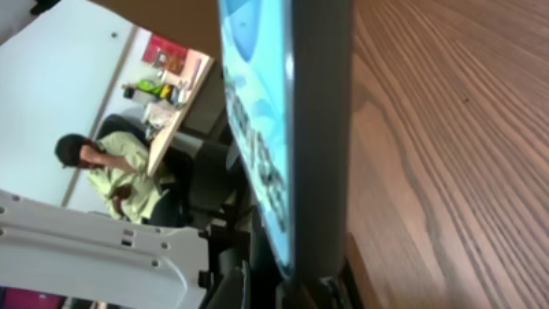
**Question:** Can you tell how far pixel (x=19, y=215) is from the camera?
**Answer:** 31.5 cm

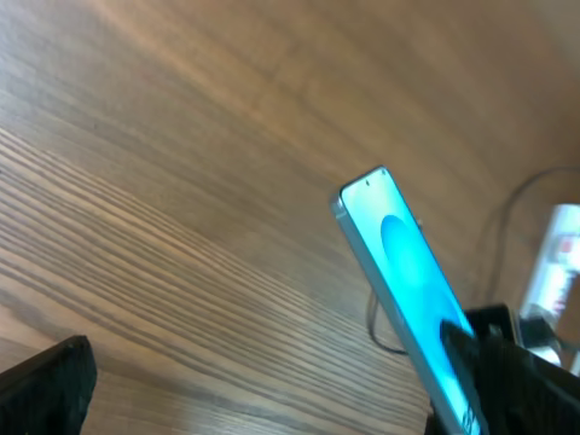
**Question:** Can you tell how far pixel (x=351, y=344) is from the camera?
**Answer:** 46.7 cm

